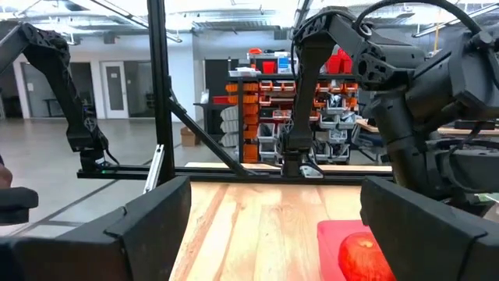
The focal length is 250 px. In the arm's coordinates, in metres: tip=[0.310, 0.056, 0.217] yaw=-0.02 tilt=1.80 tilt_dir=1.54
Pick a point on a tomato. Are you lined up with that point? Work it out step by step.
Tomato: at (364, 266)
Spot straight below the gripper: below the picture
Offset right in the picture ≈ 0.118 m
Offset up in the picture ≈ 0.164 m
Picture right, in the arm's axes = (cos(yaw), sin(yaw)) = (cos(-0.02), sin(-0.02)) = (1.000, -0.020)
Picture up, in the arm's axes = (-sin(yaw), cos(yaw)) = (0.020, 1.000)
Move = offset right × picture right + offset up × picture up = 0.118 × (1.000, -0.020) + 0.164 × (0.020, 1.000) = (0.121, 0.162) m
New position = tip + move = (0.310, 0.056) + (0.121, 0.162) = (0.431, 0.218) m
Length of the move = √(0.121² + 0.162²) = 0.202 m
Lined up (within 0.02 m)? 0.202 ≥ 0.02, so no
